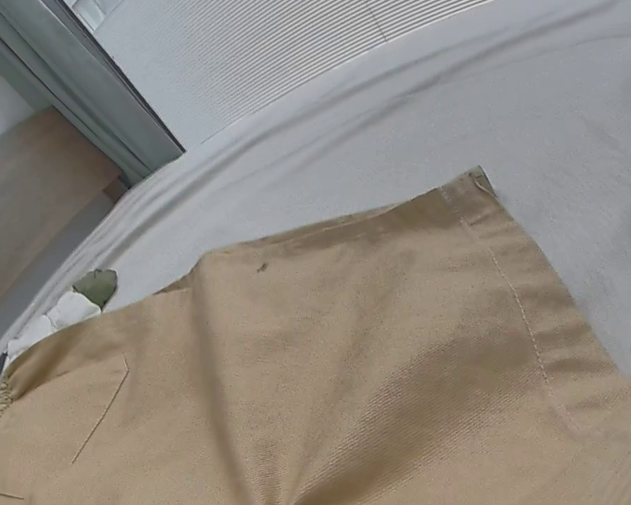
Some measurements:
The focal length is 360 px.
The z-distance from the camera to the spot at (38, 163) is 105.7 centimetres.
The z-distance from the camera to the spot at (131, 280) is 45.1 centimetres.
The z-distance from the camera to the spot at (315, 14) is 102.6 centimetres.
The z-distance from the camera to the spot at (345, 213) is 26.4 centimetres.
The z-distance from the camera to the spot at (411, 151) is 28.9 centimetres.
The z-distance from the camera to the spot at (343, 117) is 45.9 centimetres.
